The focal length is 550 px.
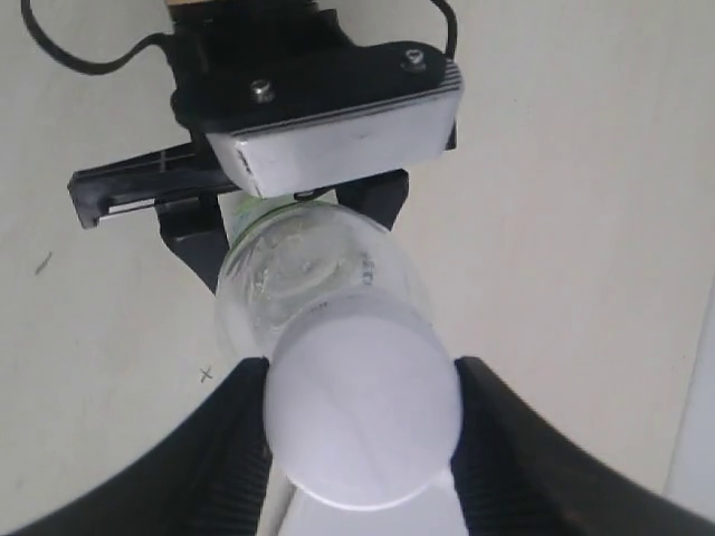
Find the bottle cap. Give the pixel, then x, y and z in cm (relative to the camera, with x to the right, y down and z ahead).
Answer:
(363,429), at (0.1, 3.2, 9.7)

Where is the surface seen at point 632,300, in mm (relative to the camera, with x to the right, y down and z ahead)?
(216, 42, 434)

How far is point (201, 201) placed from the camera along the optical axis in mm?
232

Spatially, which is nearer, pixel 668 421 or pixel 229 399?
pixel 229 399

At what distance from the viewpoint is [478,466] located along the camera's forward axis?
0.093 metres

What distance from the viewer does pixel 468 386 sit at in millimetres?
103

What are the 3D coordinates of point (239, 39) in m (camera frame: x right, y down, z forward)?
(-0.039, -0.070, 0.186)

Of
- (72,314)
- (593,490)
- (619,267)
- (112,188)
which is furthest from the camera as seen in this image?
(619,267)

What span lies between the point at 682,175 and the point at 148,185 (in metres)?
0.416

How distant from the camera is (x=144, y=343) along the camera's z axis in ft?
1.010

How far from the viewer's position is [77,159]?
29.6 cm

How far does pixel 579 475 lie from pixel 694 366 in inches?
18.31

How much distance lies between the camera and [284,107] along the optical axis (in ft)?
0.494

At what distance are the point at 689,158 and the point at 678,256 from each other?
8.0cm

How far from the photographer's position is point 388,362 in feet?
0.324

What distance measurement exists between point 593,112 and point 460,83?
0.297 m

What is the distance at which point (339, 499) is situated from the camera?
0.068m

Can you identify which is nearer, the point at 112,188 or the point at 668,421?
the point at 112,188
